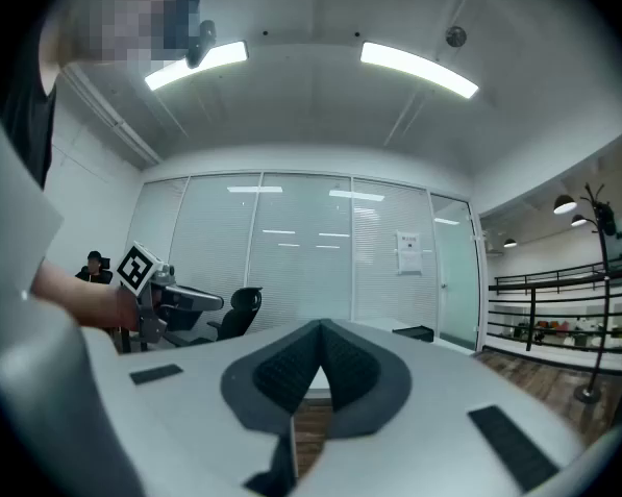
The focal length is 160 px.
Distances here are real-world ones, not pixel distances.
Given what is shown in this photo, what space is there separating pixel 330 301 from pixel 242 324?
0.847m

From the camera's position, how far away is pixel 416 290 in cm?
155.6

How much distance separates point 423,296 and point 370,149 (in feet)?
6.694

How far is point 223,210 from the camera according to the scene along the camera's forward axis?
1674 mm

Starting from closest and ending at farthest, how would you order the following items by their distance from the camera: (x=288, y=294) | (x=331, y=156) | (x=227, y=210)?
(x=288, y=294) → (x=227, y=210) → (x=331, y=156)

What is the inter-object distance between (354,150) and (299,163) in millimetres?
786

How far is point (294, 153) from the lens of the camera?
6.012ft

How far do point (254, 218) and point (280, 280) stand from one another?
0.734 metres

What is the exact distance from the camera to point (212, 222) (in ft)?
5.398

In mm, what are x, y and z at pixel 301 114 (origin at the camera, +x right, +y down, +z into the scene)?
(-165, -2042, 1936)

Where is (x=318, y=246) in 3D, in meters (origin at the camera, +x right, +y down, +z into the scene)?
(0.076, -0.021, 1.623)

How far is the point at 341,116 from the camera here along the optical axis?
1937mm

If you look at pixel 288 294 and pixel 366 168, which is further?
pixel 366 168

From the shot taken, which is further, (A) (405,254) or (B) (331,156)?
(B) (331,156)

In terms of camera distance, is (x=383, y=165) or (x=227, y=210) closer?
(x=227, y=210)

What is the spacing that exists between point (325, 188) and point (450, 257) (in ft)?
6.245

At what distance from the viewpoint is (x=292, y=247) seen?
1.614 metres

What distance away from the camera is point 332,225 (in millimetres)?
1667

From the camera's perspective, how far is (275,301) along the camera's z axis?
4.965 feet

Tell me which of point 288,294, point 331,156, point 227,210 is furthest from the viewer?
point 331,156

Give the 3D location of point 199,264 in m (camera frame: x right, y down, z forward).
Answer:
(-1.241, 0.182, 1.555)

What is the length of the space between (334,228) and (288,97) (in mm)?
2104

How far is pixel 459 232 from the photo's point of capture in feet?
5.732
